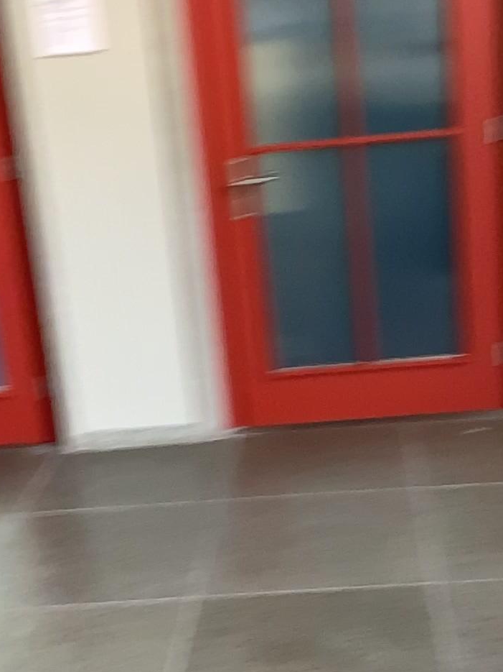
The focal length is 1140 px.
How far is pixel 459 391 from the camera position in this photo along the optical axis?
176 inches

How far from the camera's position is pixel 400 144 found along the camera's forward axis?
4.24m

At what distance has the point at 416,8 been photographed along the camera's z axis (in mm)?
4135

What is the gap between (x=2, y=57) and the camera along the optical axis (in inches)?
166

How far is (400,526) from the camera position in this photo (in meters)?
3.58

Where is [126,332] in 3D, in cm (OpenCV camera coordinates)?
(-48, -1, 444)

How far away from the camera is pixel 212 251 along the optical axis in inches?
173

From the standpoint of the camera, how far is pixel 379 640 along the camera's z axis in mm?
2923

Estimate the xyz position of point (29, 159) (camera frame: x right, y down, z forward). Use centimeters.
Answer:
(-82, -65, 429)

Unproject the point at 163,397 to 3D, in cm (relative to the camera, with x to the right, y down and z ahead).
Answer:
(-34, 24, 452)

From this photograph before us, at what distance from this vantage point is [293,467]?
4.14 meters

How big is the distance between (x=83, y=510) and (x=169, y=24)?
1.75 metres

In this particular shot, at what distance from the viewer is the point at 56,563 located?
3.55 m
